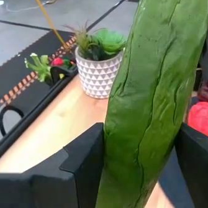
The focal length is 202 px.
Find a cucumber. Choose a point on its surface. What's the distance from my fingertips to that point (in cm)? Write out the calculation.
Where the fingertips would meet: pixel (138, 133), depth ~ 11.0 cm
Cucumber: pixel (158, 90), depth ~ 8.7 cm
Ahead = object depth - fingertip depth = 8.7 - 11.0 = -2.3 cm
Right of the fingertips ~ 0.7 cm
Down from the fingertips ~ -2.2 cm
Total distance = sqrt(ahead**2 + right**2 + down**2) = sqrt((-2.3)**2 + 0.7**2 + (-2.2)**2) = 3.3 cm
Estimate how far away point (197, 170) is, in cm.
7.8
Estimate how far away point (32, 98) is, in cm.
180.0
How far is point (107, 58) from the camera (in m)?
0.505
